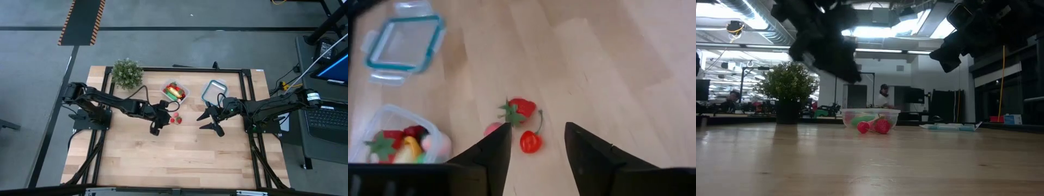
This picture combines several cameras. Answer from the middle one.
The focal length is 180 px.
How far forward along the gripper's axis does the strawberry seen at (521, 106) sit relative to the gripper's fingertips, in m? Use a full sentence.

The remaining forward travel before the fingers are even with the strawberry seen at (521, 106) is 0.093 m.

Give me the side offset to the strawberry seen at (521, 106), measured from the fingertips. Report lengths in m. Use a full sentence.

To line the gripper up with the strawberry seen at (521, 106), it needs to move 0.013 m left.

